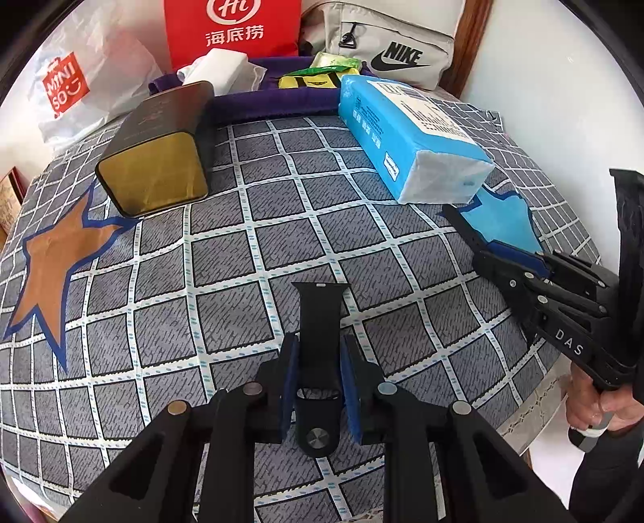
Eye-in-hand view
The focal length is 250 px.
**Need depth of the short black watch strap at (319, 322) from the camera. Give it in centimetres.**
12.5 centimetres.

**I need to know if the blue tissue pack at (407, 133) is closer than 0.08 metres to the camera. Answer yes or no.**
No.

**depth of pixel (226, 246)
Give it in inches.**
5.7 inches.

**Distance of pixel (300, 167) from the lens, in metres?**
0.188 metres.

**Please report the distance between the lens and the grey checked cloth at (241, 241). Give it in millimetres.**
149 millimetres.

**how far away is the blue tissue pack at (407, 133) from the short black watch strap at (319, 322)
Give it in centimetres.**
13.7 centimetres.

